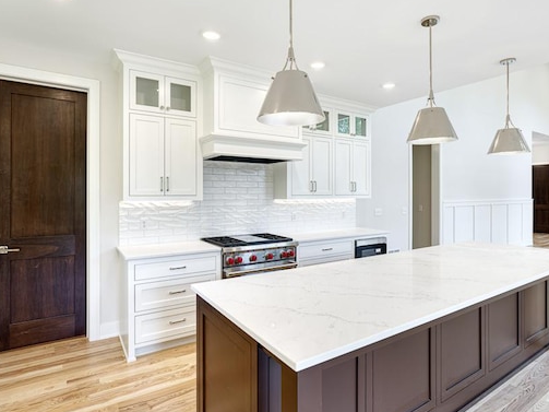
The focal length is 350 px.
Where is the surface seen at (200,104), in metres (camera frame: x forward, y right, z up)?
(3.39, -0.72, 0.99)

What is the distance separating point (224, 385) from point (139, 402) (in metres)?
1.04

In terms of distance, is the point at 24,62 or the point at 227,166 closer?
the point at 24,62

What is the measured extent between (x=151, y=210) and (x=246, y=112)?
1342mm

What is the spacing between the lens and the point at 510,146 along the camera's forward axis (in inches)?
118

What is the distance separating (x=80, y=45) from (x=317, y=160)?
257cm

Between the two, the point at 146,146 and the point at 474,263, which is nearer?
the point at 474,263

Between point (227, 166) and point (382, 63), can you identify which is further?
point (227, 166)

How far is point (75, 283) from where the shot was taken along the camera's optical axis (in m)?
3.36

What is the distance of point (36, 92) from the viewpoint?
10.2 feet

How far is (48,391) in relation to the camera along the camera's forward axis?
2.53 meters

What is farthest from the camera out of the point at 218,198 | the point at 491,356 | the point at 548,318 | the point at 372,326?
the point at 218,198

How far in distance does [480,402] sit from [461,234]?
4.86 metres

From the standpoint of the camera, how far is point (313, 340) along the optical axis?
1228mm

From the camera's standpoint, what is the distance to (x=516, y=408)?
2.15m

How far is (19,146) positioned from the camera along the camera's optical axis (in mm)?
3080

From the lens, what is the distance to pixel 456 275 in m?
2.05

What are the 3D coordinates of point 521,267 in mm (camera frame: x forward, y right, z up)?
(2225, 1615, -398)

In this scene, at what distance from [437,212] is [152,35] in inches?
210

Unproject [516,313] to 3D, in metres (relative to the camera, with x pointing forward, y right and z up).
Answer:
(2.53, 1.79, -0.79)

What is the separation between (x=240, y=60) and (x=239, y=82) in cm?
21

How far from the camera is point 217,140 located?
320cm

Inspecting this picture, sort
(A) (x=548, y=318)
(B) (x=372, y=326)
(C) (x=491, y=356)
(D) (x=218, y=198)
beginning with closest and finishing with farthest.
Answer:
(B) (x=372, y=326)
(C) (x=491, y=356)
(A) (x=548, y=318)
(D) (x=218, y=198)
